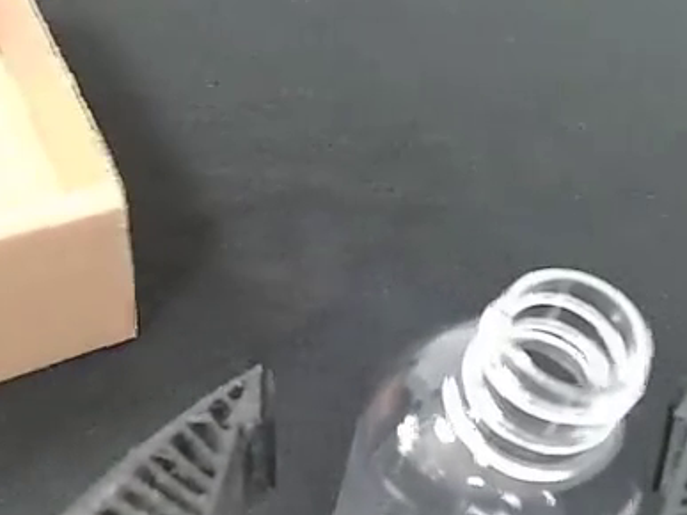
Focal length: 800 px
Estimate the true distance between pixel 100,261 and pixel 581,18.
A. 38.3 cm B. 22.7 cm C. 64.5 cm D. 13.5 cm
B.

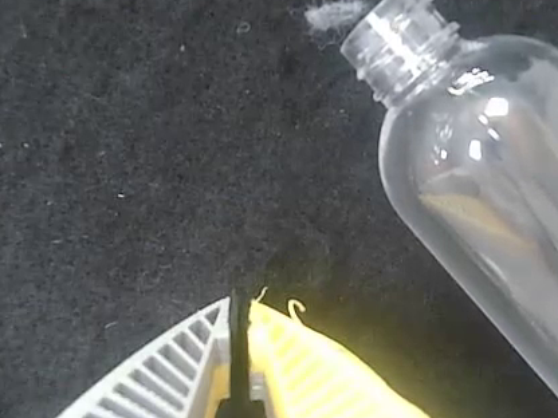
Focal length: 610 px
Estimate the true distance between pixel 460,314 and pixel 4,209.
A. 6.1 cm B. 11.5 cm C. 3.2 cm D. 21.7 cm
B.

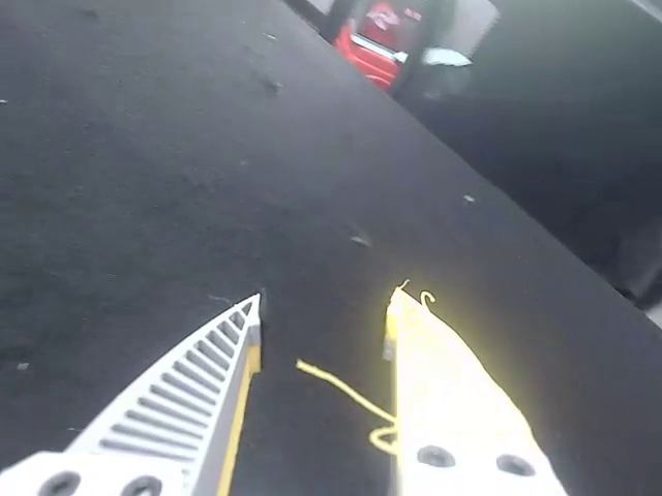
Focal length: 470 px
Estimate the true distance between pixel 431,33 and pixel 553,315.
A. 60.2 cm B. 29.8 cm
A.

